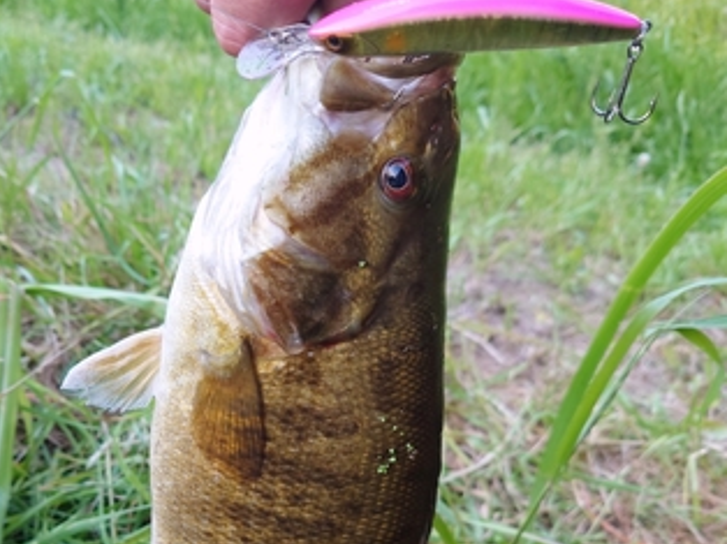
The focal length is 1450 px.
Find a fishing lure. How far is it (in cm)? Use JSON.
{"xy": [461, 28], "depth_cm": 43.2}
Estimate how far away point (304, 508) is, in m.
0.540
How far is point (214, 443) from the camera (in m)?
0.548
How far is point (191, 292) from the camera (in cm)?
55.6
